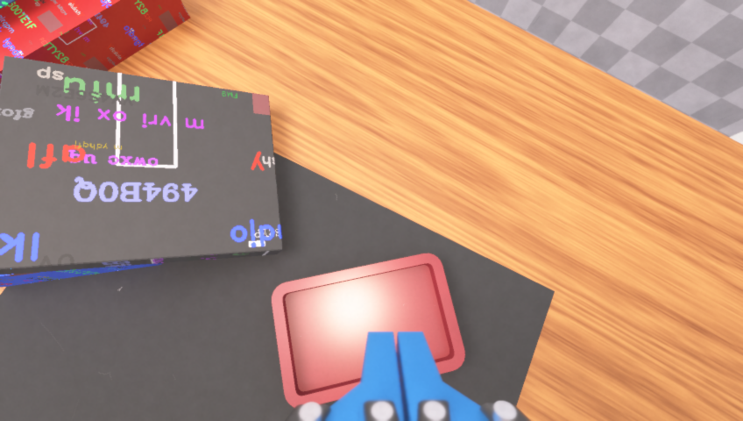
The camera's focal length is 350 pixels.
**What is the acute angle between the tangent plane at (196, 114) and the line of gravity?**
65°

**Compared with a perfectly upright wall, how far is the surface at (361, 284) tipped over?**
90°

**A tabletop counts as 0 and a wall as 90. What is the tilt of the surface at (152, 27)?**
90°

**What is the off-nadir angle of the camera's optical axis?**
15°

